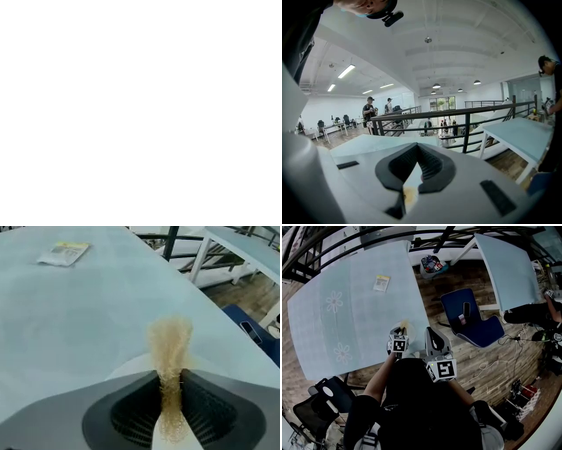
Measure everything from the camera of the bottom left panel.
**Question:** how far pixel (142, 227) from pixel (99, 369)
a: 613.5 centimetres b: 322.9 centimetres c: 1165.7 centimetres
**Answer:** a

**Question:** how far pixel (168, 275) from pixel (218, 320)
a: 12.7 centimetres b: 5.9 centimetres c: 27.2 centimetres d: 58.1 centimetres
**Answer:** a

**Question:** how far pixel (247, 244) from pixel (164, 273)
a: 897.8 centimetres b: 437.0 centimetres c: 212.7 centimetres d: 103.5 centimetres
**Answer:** d

